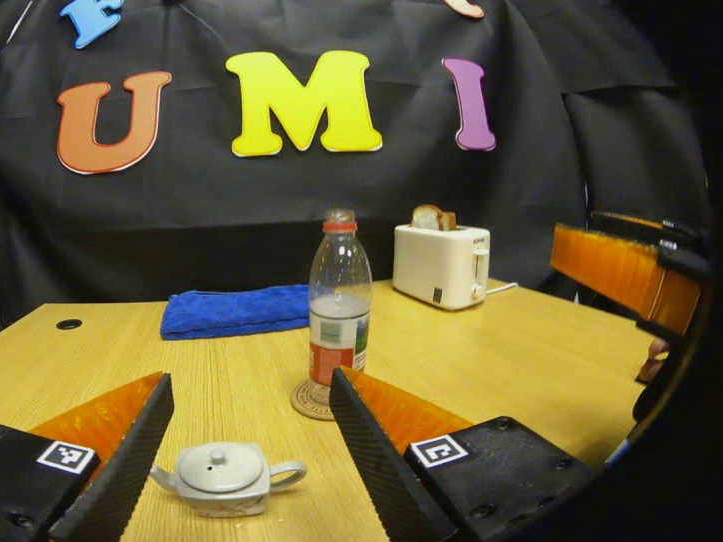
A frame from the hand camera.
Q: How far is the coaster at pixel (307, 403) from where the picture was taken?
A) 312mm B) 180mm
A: A
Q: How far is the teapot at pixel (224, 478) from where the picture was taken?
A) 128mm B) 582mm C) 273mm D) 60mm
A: A
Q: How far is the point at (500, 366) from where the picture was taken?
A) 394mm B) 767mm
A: A
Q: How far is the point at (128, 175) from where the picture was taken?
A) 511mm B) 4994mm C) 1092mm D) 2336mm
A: A
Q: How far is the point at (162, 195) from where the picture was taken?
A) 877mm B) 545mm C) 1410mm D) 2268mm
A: B
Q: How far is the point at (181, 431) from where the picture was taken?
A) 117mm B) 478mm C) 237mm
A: C
